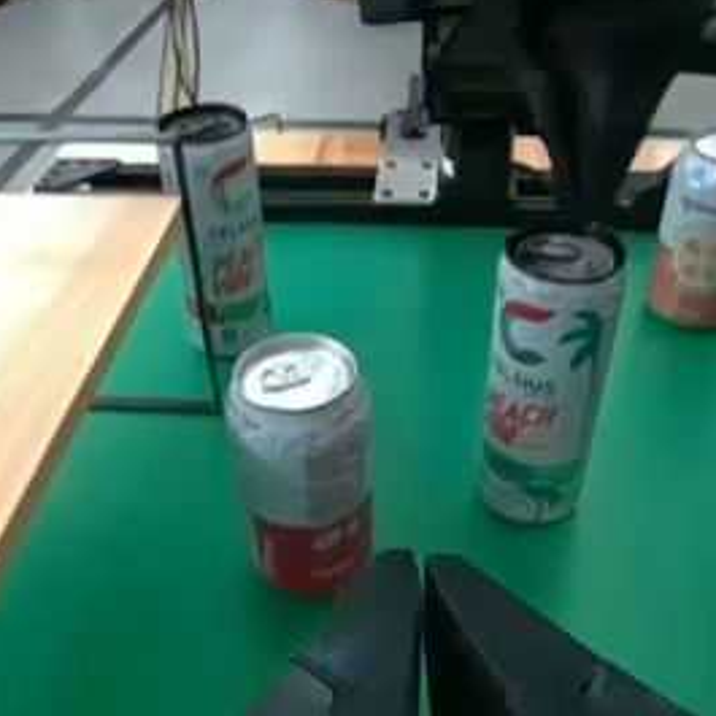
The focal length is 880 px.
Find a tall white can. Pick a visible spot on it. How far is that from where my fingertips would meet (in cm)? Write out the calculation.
Where the fingertips would meet: at (421, 587), depth ≈ 11.0 cm
Tall white can: at (555, 371), depth ≈ 39.9 cm
Forward = object depth - fingertip depth = 39.9 - 11.0 = 28.9 cm
Right of the fingertips ≈ 8.8 cm
Down from the fingertips ≈ -4.8 cm
Straight-line distance = √(forward² + right² + down²) = √(28.9² + 8.8² + (-4.8)²) = 30.6 cm
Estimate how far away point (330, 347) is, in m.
0.397
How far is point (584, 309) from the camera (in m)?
0.380
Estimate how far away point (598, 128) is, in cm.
30.1
